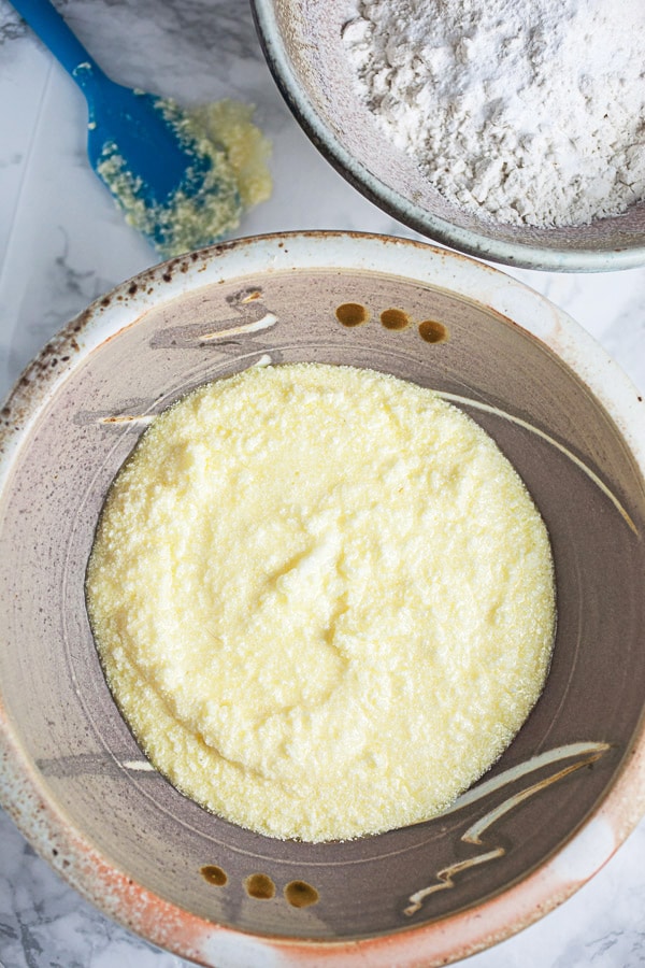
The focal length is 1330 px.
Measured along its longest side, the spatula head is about 8.0 centimeters.
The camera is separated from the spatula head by 53.6 centimeters.
